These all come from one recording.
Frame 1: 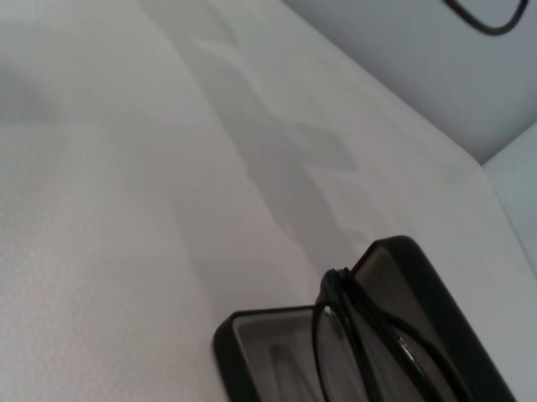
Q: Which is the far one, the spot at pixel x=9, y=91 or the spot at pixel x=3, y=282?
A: the spot at pixel x=9, y=91
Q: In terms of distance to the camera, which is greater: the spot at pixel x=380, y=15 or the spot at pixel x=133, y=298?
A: the spot at pixel x=380, y=15
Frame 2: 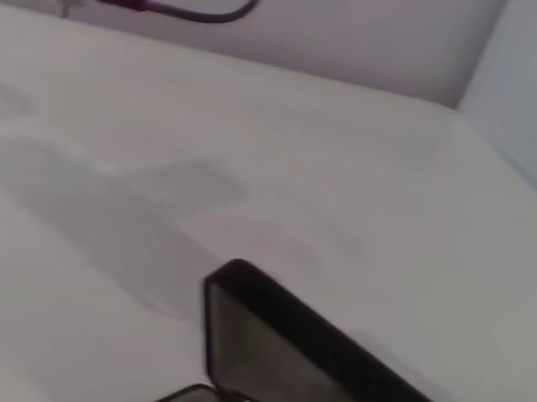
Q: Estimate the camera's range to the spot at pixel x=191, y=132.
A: 22.3 inches
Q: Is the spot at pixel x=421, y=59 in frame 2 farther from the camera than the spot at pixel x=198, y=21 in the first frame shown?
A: yes
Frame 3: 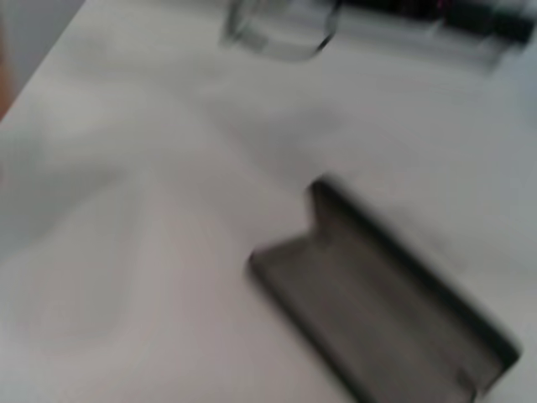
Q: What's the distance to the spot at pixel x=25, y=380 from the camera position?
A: 10.8 inches
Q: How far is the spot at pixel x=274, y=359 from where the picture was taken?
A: 12.5 inches
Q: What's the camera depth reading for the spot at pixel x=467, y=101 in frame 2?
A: 30.7 inches
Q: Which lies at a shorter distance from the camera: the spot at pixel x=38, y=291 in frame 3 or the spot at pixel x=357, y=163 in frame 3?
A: the spot at pixel x=38, y=291 in frame 3
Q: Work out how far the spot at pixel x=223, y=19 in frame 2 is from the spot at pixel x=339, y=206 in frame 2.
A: 10.5 inches
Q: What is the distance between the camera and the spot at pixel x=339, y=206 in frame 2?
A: 20.9 inches
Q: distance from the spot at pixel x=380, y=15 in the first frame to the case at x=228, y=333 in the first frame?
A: 16.2 inches
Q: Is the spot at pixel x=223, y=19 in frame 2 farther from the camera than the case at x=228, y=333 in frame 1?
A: yes
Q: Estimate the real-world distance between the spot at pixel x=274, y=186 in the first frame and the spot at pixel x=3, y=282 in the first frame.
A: 6.6 inches
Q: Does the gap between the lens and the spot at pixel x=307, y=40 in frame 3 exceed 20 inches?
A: yes
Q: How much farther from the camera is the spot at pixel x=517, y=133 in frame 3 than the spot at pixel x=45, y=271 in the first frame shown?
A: 16.1 inches
